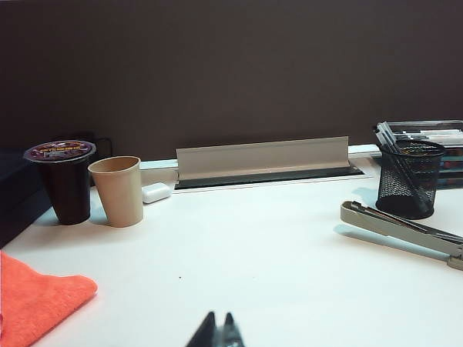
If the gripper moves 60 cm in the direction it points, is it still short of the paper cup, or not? no
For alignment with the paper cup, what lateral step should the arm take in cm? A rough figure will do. The lateral move that lines the hand up with the paper cup is 19 cm left.
